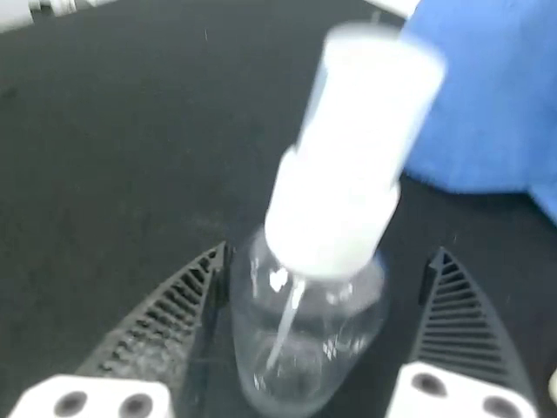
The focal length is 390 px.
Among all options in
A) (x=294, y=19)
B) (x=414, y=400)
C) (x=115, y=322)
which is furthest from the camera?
(x=294, y=19)

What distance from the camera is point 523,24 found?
17.5 centimetres

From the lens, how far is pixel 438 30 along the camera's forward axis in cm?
19.2

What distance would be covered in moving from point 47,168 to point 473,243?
0.766ft

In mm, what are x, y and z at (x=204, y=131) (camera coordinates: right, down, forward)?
(-43, -46, 245)

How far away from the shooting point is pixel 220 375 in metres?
0.159

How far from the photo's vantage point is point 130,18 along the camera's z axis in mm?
329

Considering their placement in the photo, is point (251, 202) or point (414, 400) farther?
point (251, 202)

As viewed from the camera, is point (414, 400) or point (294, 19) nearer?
point (414, 400)

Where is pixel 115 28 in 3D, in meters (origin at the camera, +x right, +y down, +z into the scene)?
(-0.127, -0.142, 0.318)

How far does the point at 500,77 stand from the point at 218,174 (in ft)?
0.493

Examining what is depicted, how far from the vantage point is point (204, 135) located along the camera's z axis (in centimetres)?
24.4

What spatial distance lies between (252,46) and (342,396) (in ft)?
0.829

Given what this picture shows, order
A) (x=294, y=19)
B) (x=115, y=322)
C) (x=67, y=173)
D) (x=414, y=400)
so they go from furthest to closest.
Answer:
(x=294, y=19) → (x=67, y=173) → (x=115, y=322) → (x=414, y=400)

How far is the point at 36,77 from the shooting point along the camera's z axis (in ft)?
0.901

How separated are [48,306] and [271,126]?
0.154 m

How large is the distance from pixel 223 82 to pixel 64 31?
0.141 m

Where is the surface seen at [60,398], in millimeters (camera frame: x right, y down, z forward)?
(-39, 36, 73)

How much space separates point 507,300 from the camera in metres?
0.182

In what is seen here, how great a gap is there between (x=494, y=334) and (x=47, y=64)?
1.041 feet

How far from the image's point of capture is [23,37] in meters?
0.305

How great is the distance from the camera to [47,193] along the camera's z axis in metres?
0.212

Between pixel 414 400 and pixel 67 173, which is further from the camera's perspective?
pixel 67 173
